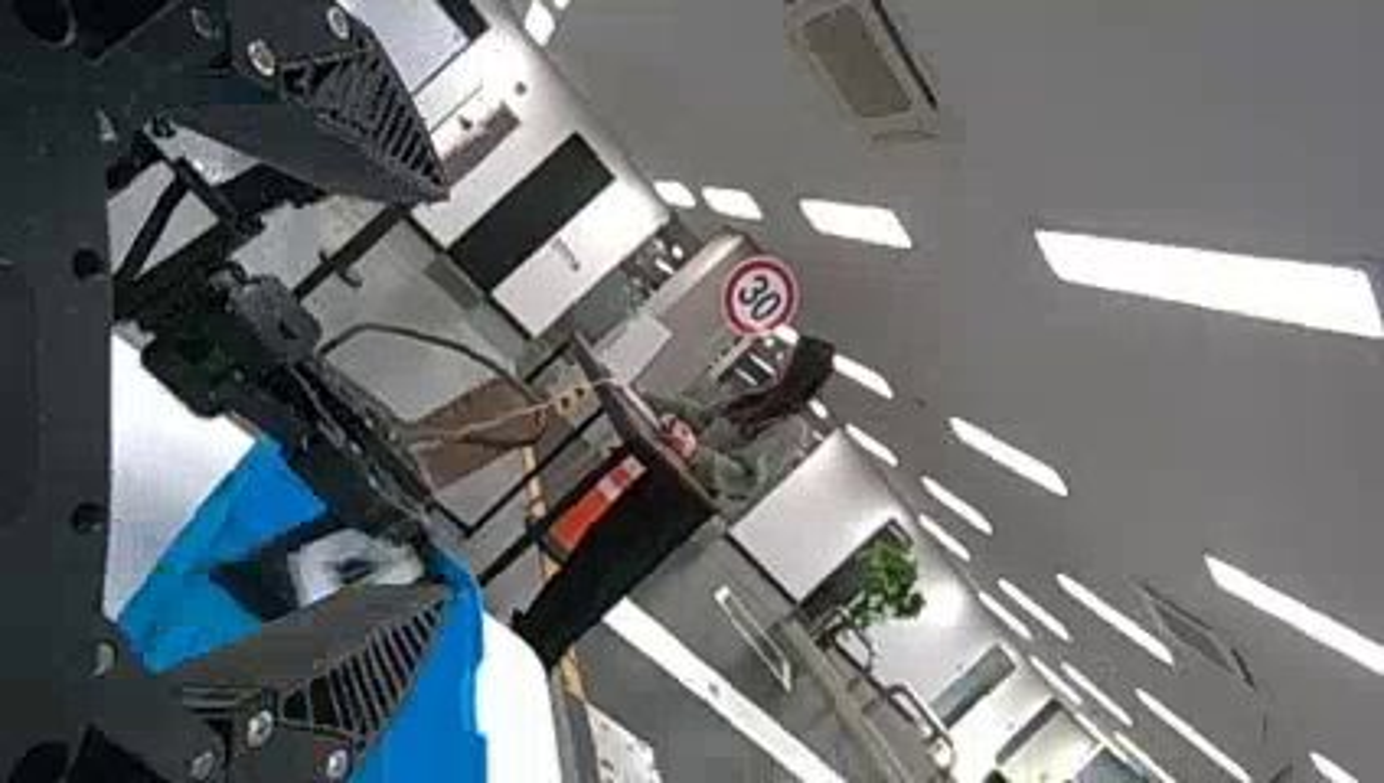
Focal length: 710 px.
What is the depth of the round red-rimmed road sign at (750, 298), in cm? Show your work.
Actual size ≈ 45.6 cm
Edges: (723, 312), (793, 277)
Size in the image = √((793 − 723)² + (312 − 277)²) = 78 px
Distance from the camera = focal length × actual size / size in the image = 710 × 45.6 / 78 = 415.1 cm
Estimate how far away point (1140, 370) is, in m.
3.21
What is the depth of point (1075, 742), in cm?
745.8
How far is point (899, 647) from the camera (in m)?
8.15
